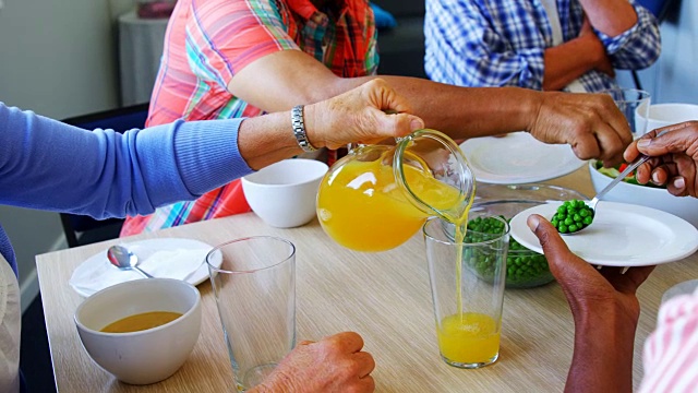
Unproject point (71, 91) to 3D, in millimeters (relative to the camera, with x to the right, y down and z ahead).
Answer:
(-1086, -412, 2941)

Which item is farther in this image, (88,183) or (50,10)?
(50,10)

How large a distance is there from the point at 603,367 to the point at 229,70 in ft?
2.87

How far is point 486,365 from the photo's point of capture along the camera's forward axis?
0.89m

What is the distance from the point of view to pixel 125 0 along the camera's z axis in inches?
136

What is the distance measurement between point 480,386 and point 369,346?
6.2 inches

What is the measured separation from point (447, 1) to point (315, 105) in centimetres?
113

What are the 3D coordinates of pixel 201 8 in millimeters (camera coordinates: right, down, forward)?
(-278, -354, 1412)

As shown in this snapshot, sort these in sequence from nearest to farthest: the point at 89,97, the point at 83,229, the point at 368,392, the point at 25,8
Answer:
the point at 368,392 < the point at 83,229 < the point at 25,8 < the point at 89,97

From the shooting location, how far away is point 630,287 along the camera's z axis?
3.04 ft

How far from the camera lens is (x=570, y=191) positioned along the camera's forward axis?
4.17ft

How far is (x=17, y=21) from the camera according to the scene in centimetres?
249

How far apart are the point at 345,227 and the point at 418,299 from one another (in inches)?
7.4

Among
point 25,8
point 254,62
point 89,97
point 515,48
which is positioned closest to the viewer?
point 254,62

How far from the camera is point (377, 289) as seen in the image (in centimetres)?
108

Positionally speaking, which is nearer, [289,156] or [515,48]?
[289,156]

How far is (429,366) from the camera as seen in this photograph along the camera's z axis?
35.4 inches

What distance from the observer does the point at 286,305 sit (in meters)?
0.87

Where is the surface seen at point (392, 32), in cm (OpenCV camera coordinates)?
(22, -85, 388)

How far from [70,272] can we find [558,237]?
0.76 meters

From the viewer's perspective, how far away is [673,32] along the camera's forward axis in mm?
3158

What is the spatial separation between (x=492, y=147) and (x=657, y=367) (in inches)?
42.4

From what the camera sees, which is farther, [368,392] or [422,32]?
[422,32]
